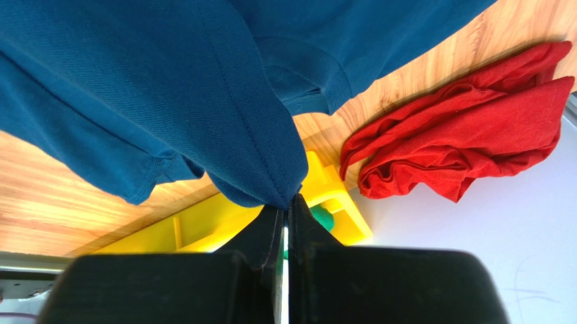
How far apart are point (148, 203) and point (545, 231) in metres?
0.503

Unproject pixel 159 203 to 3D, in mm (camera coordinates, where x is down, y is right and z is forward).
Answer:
(46, -137, 318)

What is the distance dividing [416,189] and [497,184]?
0.365ft

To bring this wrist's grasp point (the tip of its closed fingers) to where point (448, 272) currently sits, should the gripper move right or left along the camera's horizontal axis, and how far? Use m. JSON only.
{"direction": "right", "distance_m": 0.019}

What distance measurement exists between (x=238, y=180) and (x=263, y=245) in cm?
4.6

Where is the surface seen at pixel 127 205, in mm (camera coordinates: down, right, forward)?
(47, -165, 303)

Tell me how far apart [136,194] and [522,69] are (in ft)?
1.196

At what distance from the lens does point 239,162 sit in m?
0.118

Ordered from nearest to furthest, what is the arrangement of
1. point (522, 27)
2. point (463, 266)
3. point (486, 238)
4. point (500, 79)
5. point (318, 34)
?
point (463, 266), point (318, 34), point (522, 27), point (500, 79), point (486, 238)

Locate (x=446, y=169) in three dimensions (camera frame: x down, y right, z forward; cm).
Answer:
(1.0, 18.6, 33.4)

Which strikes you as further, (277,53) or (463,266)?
(277,53)

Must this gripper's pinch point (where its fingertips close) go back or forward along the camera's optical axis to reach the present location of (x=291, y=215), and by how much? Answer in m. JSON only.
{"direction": "back", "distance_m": 0.045}

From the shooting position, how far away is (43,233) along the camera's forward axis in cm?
30.2

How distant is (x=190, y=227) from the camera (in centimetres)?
32.2

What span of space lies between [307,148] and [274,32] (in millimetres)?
148

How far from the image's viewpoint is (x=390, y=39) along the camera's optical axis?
0.664 feet

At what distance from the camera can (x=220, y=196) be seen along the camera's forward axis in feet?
1.072

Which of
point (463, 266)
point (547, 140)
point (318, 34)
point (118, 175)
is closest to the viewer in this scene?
point (463, 266)

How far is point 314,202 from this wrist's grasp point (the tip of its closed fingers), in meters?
0.125

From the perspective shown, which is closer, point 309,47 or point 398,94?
point 309,47

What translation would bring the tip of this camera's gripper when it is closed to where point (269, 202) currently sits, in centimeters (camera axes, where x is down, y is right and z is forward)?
(0.0, -0.6, -3.3)

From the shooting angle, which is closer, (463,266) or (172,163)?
(463,266)

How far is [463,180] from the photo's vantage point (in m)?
0.379

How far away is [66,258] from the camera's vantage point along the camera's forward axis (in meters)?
0.378

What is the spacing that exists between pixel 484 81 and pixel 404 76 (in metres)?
0.083

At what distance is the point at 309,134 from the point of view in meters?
0.289

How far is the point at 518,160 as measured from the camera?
345 mm
